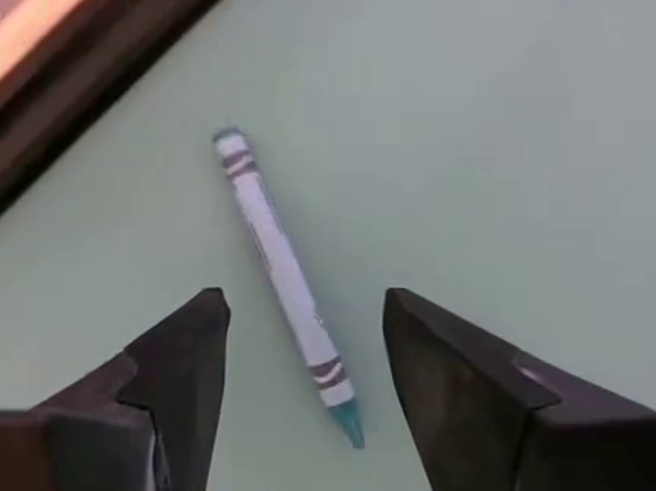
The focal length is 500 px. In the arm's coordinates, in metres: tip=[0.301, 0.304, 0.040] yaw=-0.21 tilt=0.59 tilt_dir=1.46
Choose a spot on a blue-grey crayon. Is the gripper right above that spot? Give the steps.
Blue-grey crayon: pixel (284, 282)
Where the gripper would land: (303, 318)
Error right in the picture: about -0.005 m
Error up in the picture: about 0.010 m
Picture right, in the arm's axes = (cos(yaw), sin(yaw)) = (cos(-0.21), sin(-0.21)) = (0.978, -0.208)
Picture up, in the arm's axes = (-sin(yaw), cos(yaw)) = (0.208, 0.978)
Move = error right * picture right + error up * picture up = -0.005 * (0.978, -0.208) + 0.010 * (0.208, 0.978) = (-0.003, 0.011) m
Goal = tip + move = (0.301, 0.304) + (-0.003, 0.011) = (0.298, 0.315) m
Distance to move = sqrt((-0.003)^2 + 0.011^2) = 0.011 m
Lined up (within 0.02 m)? 0.011 < 0.02, so yes
